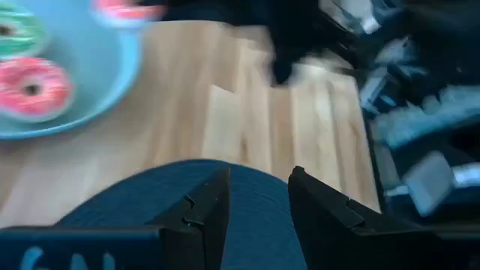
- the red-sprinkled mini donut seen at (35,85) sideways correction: 6 inches to the left
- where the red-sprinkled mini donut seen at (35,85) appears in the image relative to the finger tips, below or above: above
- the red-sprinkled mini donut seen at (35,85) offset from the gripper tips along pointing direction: 3 inches
